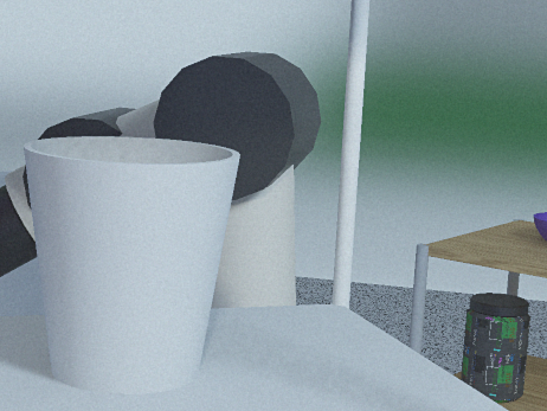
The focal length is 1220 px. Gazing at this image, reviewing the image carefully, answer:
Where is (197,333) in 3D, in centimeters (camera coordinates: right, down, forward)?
(-3.2, 5.3, 51.2)

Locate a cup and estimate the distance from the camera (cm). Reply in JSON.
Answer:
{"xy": [128, 255], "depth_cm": 48.2}

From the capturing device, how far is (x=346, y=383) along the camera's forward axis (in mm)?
529

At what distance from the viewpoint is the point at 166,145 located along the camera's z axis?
55.4 centimetres

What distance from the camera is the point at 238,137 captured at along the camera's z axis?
2.693ft

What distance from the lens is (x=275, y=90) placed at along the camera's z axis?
81.1 centimetres

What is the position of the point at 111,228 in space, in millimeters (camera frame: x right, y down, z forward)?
(-63, 9, 478)

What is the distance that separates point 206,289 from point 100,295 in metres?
0.047

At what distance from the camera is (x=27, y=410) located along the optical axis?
0.475 meters

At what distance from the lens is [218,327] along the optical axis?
608 mm

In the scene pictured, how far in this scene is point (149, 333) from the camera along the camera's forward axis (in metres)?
0.494

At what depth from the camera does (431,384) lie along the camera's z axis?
0.534 m
